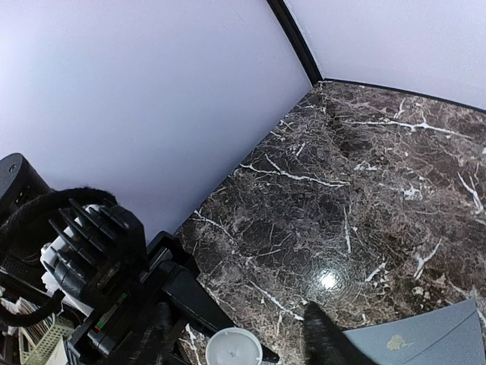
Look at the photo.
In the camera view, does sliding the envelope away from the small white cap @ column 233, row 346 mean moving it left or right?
right
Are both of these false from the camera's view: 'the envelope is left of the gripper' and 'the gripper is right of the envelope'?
yes
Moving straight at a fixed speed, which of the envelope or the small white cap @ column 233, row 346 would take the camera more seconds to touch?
the envelope
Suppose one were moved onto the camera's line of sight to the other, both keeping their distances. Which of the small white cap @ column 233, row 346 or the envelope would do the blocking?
the small white cap
